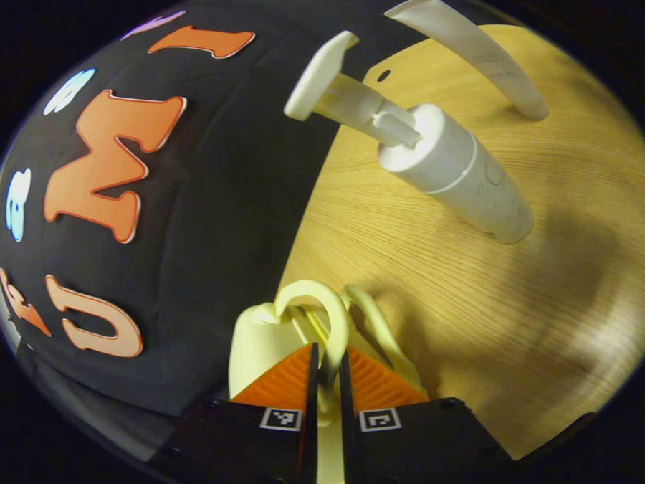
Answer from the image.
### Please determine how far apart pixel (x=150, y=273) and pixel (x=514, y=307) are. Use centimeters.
64.9 centimeters.

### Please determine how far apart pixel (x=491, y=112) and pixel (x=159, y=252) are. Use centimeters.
66.6 centimeters.

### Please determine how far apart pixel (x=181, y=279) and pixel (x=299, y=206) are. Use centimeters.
36.4 centimeters.

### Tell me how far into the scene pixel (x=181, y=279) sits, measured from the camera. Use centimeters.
48.2 centimeters.

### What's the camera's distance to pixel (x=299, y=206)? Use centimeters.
57.7 centimeters.

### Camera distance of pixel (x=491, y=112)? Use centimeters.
16.8 centimeters.

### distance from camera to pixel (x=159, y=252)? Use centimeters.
44.0 centimeters.

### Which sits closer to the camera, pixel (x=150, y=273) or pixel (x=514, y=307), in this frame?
Pixel (x=514, y=307).

